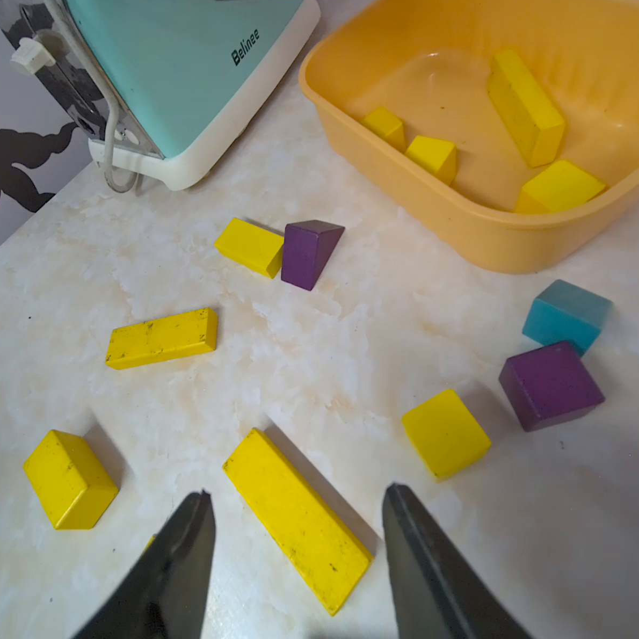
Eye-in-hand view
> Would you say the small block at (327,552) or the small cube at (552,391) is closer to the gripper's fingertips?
small block
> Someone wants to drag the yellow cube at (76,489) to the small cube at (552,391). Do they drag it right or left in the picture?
right
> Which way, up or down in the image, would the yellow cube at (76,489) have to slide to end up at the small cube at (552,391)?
up
